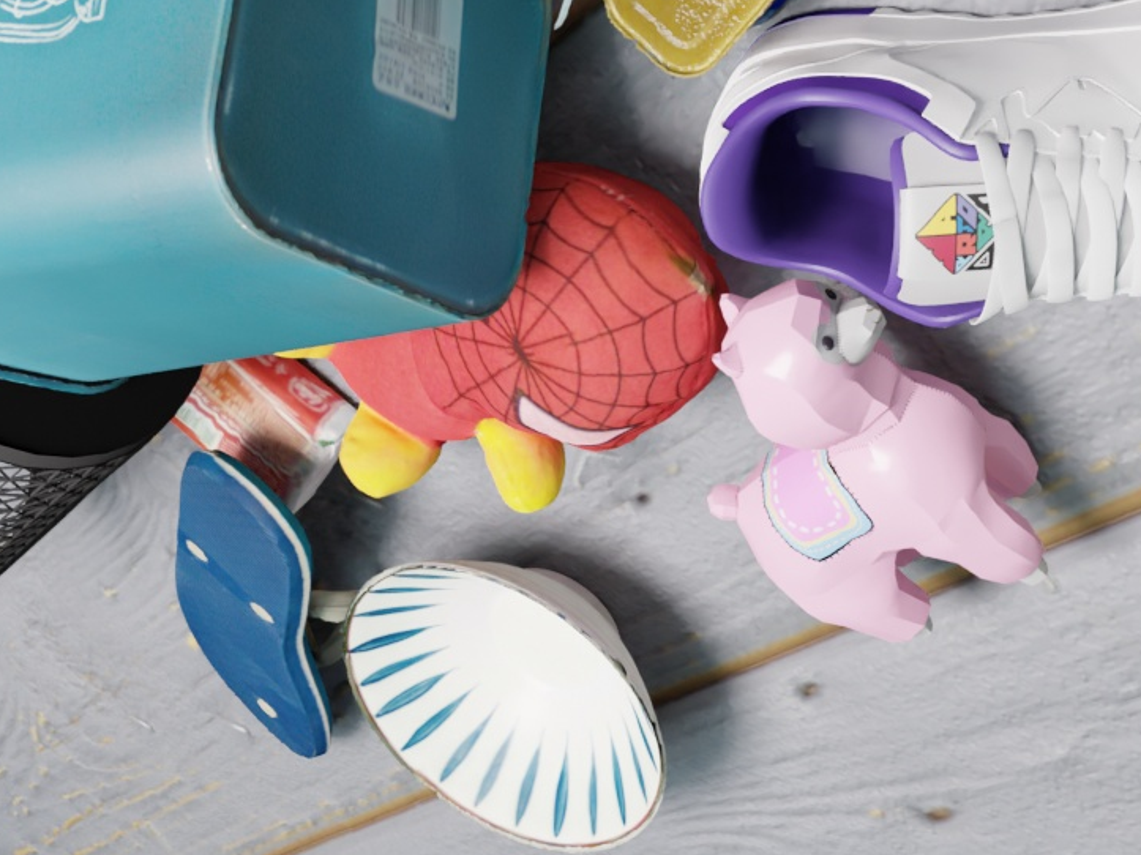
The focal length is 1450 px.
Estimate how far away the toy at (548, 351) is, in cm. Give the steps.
Edge pixels: (345, 477), (688, 217)
True size parallel to the image plane ≈ 17.9 cm
Apparent size = √((688 - 345)² + (477 - 217)²) = 430 px
Distance = focal length · true size / apparent size = 1450 · 17.9 / 430 = 60.4 cm
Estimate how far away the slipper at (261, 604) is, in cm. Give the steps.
Edge pixels: (234, 459), (267, 729)
True size parallel to the image plane ≈ 15.0 cm
Apparent size = √((267 - 234)² + (729 - 459)²) = 272 px
Distance = focal length · true size / apparent size = 1450 · 15.0 / 272 = 80.0 cm
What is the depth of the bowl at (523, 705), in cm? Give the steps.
Edge pixels: (361, 705), (653, 705)
True size parallel to the image plane ≈ 14.6 cm
Apparent size = 653 - 361 = 292 px
Distance = focal length · true size / apparent size = 1450 · 14.6 / 292 = 72.5 cm
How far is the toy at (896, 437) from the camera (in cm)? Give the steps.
Edge pixels: (722, 345), (1041, 574)
True size parallel to the image plane ≈ 14.8 cm
Apparent size = √((1041 - 722)² + (574 - 345)²) = 393 px
Distance = focal length · true size / apparent size = 1450 · 14.8 / 393 = 54.6 cm
